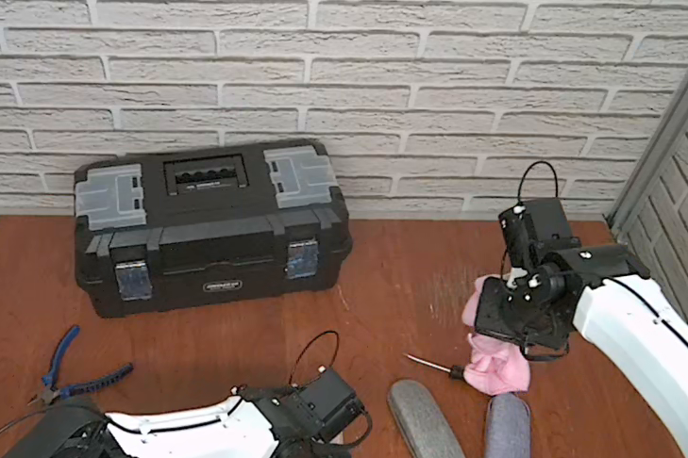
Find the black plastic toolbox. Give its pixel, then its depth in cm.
(205, 226), 97.4 cm
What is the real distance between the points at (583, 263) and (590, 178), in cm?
67.7
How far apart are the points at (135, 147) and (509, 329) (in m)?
0.687
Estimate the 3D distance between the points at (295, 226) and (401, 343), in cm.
25.4
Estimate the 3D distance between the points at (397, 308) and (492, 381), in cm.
25.7
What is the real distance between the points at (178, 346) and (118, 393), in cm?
11.7
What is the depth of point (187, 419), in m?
0.583
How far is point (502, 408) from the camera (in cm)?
95.1
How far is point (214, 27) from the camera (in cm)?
99.1
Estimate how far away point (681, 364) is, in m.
0.526
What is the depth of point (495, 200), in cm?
124.8
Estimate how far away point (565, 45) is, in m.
1.016
